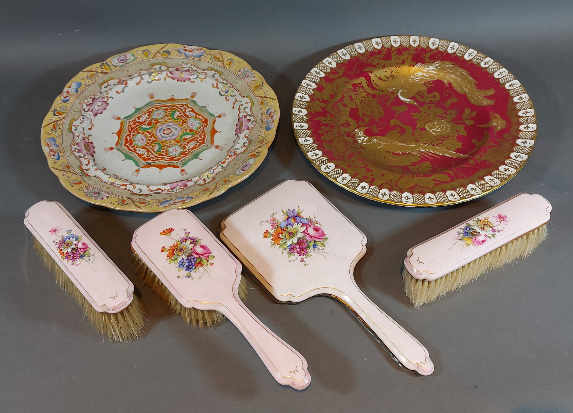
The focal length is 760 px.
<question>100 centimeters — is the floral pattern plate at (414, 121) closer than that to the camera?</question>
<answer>Yes</answer>
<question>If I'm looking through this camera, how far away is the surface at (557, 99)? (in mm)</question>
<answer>Its depth is about 869 millimeters.</answer>
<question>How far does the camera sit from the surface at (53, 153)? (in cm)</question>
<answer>Around 79.0 centimeters.</answer>
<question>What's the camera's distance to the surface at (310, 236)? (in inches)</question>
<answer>I'd say 29.3 inches.</answer>
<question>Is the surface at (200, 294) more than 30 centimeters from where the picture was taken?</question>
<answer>Yes</answer>
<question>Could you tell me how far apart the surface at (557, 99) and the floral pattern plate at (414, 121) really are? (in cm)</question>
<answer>17.4 centimeters</answer>
